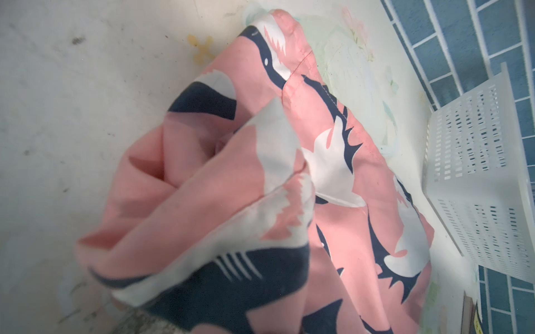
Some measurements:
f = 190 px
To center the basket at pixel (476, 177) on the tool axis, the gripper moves 30 centimeters to the right and 3 centimeters down.
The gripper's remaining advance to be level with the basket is 17 centimeters.
